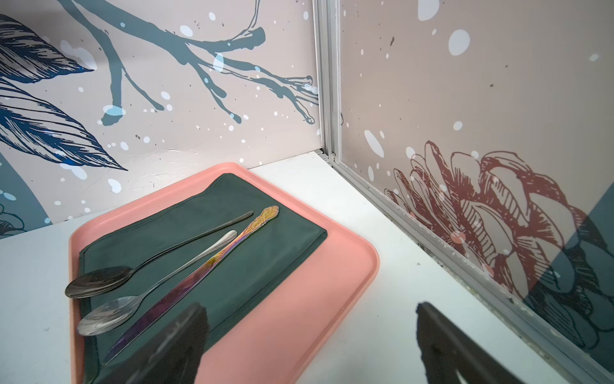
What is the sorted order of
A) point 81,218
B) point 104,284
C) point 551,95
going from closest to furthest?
point 551,95 → point 104,284 → point 81,218

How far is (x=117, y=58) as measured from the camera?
36.2cm

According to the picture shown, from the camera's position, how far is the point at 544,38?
0.583 feet

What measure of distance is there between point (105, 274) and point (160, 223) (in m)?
0.090

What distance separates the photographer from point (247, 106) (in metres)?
0.475

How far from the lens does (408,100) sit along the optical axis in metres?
0.316

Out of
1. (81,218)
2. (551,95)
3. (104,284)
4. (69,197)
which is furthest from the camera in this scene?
(69,197)

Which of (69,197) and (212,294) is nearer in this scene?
(212,294)

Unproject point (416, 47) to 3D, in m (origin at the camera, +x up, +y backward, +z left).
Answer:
(0.173, -0.281, -0.142)

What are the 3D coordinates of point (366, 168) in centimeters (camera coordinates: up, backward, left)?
(4.3, -46.2, -12.6)

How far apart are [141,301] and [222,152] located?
1.044 feet

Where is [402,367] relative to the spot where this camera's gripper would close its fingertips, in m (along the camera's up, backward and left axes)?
(-0.081, -0.076, -0.074)

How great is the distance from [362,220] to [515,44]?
0.227 m

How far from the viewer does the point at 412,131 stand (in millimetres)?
324

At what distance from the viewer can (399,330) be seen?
0.630 ft

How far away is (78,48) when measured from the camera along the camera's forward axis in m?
0.340

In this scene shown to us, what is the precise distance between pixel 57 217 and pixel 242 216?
377 mm

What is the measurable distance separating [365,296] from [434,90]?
24.9cm

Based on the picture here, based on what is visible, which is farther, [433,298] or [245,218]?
[245,218]

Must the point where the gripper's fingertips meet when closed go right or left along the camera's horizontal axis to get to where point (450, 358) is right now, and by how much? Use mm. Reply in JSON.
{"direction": "right", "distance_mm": 47}

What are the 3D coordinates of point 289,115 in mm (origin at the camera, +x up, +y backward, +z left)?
(166, -519, 44)

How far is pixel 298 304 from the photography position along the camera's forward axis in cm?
21.6

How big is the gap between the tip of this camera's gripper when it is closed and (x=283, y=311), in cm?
13.5

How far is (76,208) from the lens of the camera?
0.409 metres

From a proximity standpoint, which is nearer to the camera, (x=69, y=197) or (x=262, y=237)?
(x=262, y=237)

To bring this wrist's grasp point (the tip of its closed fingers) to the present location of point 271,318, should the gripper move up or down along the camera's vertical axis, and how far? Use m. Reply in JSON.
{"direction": "down", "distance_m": 0.065}

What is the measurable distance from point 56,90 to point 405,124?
56.1 centimetres
